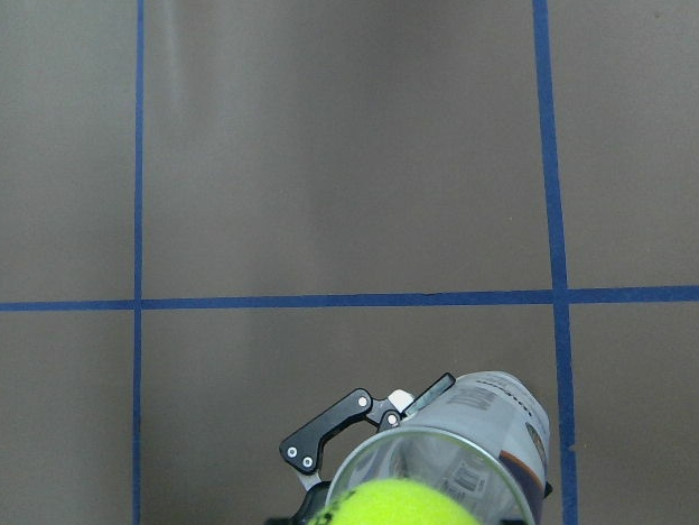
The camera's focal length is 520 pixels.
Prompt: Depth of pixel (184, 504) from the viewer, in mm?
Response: 492 mm

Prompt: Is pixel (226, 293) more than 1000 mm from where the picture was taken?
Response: no

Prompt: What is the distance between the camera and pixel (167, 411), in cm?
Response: 50.6 cm

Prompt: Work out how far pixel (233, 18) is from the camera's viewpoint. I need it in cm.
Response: 49.6 cm

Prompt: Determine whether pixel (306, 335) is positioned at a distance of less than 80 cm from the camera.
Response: yes

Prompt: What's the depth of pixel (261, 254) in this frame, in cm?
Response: 46.9 cm

